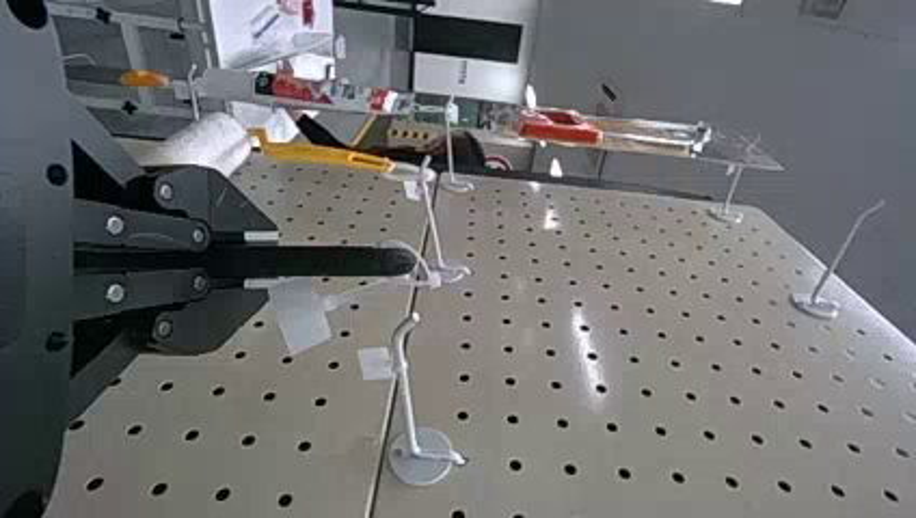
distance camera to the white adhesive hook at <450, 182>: 53.9cm
